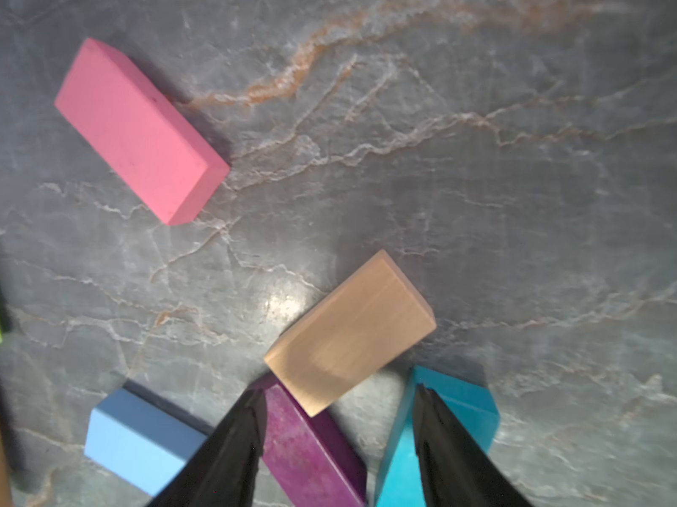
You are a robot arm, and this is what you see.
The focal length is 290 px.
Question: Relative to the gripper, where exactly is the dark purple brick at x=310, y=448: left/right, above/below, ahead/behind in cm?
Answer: left 1.0 centimetres; down 2.9 centimetres; forward 0.5 centimetres

